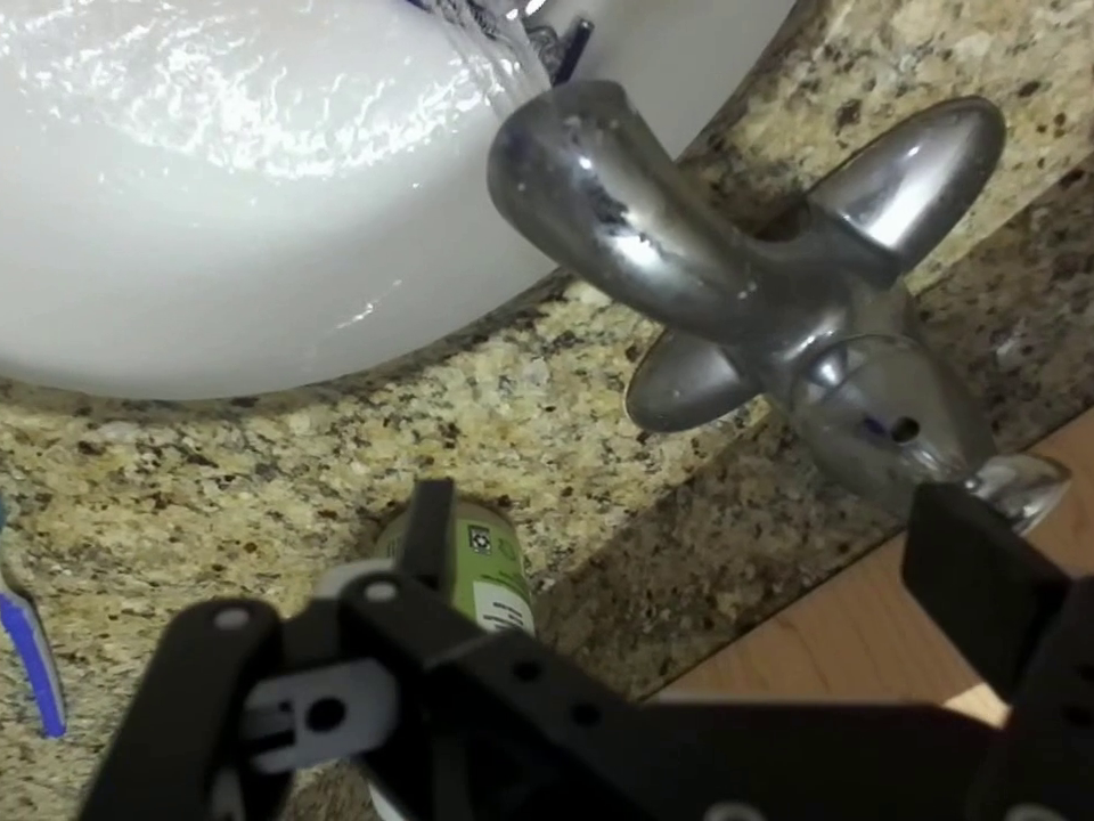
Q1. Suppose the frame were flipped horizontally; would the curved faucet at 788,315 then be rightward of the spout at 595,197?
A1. no

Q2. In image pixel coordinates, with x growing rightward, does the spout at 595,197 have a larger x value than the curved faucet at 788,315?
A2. no

